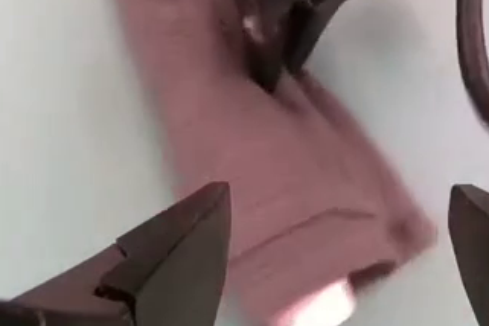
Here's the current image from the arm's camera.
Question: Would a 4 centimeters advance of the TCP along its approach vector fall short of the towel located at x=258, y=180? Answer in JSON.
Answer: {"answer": true}

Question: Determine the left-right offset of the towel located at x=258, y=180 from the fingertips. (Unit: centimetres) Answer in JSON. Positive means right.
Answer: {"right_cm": -2.6}

